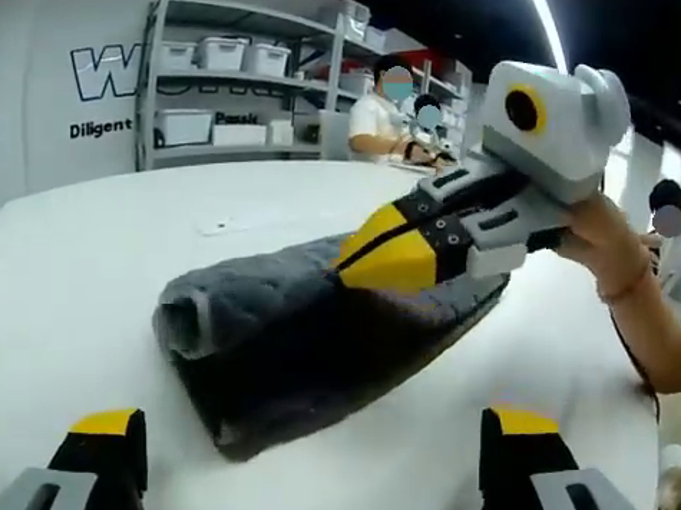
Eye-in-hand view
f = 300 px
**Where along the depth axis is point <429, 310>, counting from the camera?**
The range from the camera to point <429, 310> is 22.7 centimetres.

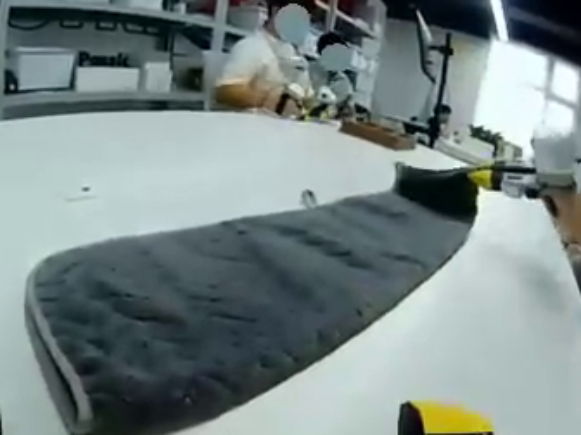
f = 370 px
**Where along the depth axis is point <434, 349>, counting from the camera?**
The range from the camera to point <434, 349> is 25.5 centimetres.

